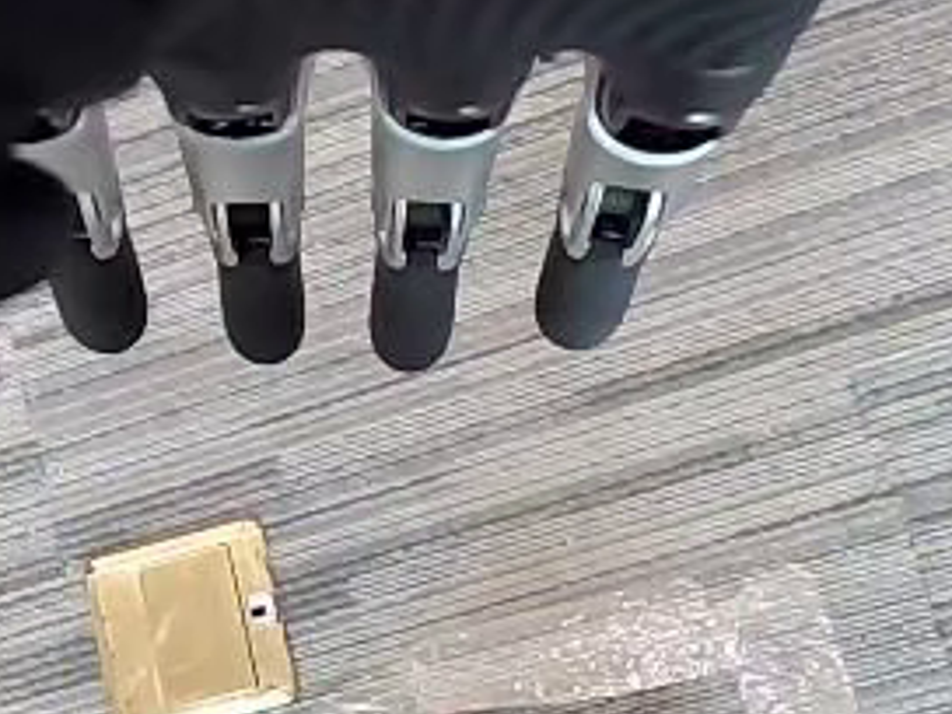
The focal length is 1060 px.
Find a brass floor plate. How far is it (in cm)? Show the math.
Position in the image: (187, 624)
Opposite edges: (101, 654), (277, 609)
Apparent size = √((277 − 101)² + (654 − 609)²) = 182 px
Physical size ≈ 11.1 cm
Depth = focal length × physical size ÷ apparent size = 1060 × 11.1 ÷ 182 = 64.6 cm
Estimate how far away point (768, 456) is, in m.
0.602
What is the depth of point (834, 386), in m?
0.602
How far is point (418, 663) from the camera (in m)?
0.608
